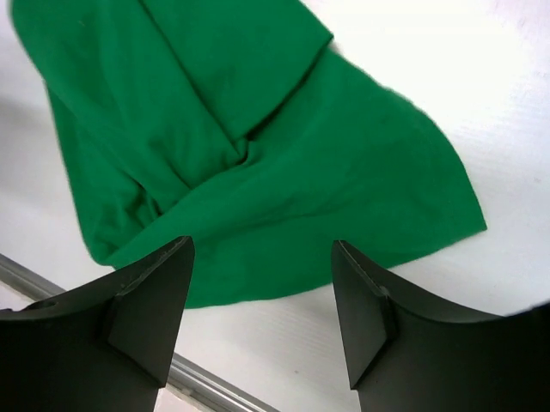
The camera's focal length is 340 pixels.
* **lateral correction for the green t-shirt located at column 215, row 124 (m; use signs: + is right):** -0.041
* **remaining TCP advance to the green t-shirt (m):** 0.133
